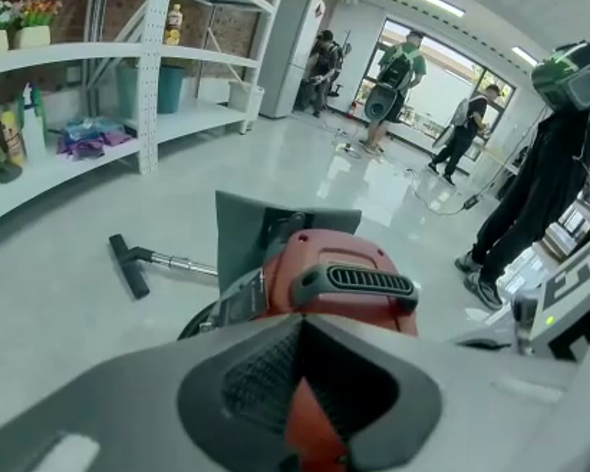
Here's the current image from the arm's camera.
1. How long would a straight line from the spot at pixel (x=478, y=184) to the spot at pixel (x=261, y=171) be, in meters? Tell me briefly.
I'd say 4.35 m.
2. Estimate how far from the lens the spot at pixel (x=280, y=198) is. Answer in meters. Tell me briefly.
Depth: 1.03 m.
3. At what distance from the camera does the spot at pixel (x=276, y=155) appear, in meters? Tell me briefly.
Roughly 1.43 m.
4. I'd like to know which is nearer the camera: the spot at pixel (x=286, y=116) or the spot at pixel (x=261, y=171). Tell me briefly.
The spot at pixel (x=261, y=171) sits closer.
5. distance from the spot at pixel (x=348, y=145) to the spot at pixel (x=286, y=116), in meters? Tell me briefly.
Approximately 0.96 m.
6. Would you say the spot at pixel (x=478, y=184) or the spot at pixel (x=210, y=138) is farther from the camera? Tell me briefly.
It's the spot at pixel (x=478, y=184).
